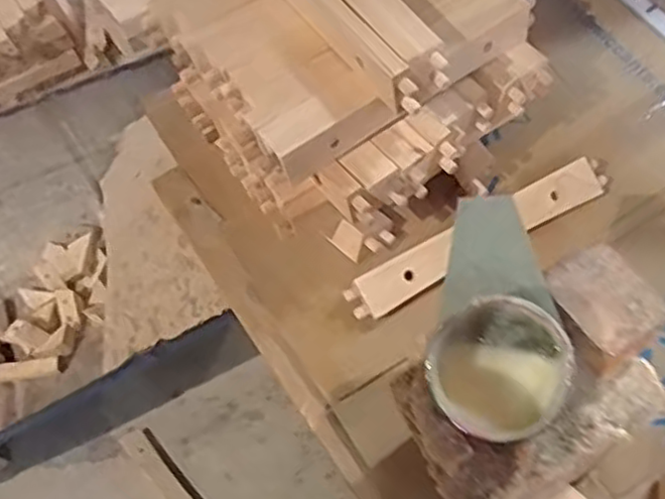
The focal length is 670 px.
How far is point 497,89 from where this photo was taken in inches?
22.91

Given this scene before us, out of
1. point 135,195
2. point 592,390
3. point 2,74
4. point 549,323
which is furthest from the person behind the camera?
point 2,74

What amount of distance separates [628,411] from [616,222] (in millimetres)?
268

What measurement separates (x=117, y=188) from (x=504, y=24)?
107.3 cm

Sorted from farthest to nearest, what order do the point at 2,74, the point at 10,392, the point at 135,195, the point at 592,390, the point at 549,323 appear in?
the point at 2,74 > the point at 135,195 > the point at 10,392 > the point at 592,390 > the point at 549,323

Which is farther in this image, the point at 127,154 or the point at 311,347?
the point at 127,154

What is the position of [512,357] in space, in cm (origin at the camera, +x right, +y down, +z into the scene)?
(11.1, 6.6, 39.5)

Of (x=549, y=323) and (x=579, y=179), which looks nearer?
(x=549, y=323)

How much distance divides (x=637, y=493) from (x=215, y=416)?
104.7 centimetres

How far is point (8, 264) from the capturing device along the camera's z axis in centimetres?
149.4

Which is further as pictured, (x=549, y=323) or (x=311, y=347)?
(x=311, y=347)

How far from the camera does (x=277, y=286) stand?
0.629 meters

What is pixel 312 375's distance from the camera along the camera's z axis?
0.595 m

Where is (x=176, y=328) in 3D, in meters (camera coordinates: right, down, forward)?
(-0.241, 0.132, 1.137)

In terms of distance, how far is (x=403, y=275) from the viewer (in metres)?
0.598

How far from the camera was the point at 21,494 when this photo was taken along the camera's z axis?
136.9 cm

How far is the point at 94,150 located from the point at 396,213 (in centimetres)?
98.1

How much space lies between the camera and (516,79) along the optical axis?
58.3cm

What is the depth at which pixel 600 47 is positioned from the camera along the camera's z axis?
72.2 cm

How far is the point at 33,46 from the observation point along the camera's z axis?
163.7cm

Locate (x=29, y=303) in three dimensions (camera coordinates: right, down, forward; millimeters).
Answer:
(-566, 115, 1420)

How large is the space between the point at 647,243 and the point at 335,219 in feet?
0.965

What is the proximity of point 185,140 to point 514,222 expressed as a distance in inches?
17.50
